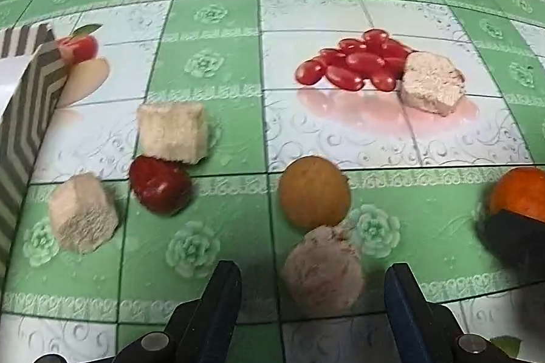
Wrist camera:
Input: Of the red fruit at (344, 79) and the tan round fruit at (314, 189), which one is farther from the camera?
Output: the red fruit
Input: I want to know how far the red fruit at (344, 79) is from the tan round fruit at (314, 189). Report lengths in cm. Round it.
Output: 8 cm
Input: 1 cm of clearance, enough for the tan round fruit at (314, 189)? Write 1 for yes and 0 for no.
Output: 0
